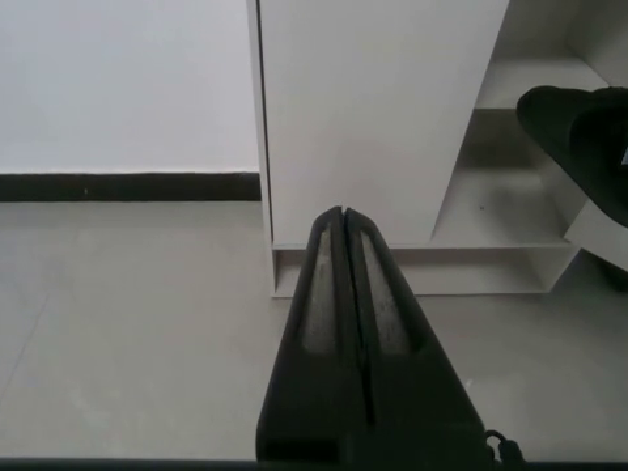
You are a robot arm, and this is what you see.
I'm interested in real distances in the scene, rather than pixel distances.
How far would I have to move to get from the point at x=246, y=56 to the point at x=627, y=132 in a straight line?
58.9 cm
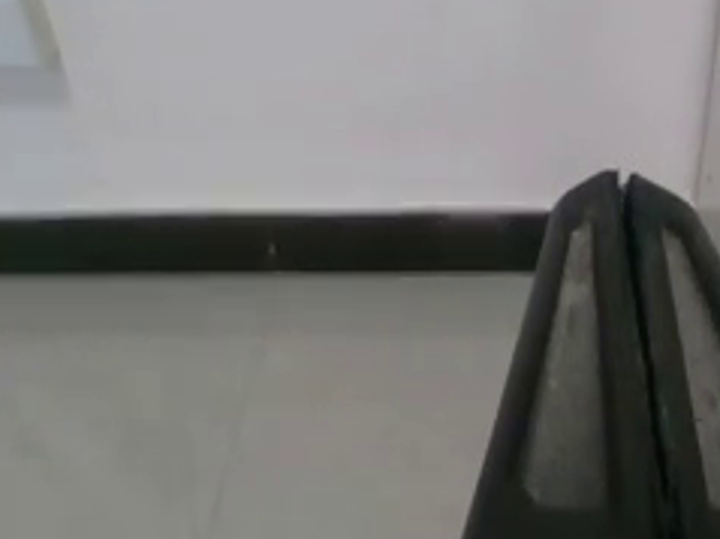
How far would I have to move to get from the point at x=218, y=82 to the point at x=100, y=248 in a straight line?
22.7 cm
